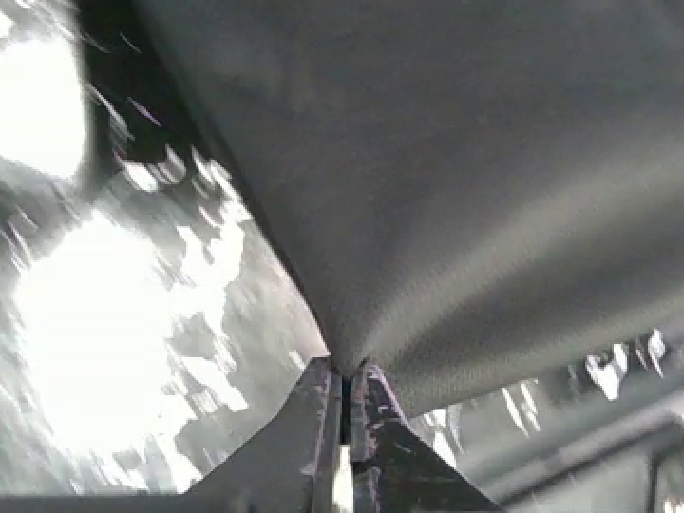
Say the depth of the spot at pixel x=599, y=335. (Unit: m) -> 0.192 meters.
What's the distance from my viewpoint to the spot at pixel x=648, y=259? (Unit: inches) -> 8.1 inches.
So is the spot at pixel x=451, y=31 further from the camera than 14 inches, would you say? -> No.
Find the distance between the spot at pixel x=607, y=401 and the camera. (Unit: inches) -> 15.0 inches.
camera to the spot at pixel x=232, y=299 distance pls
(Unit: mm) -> 255 millimeters.
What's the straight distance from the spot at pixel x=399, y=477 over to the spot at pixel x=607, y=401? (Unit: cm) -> 32.5 centimeters.
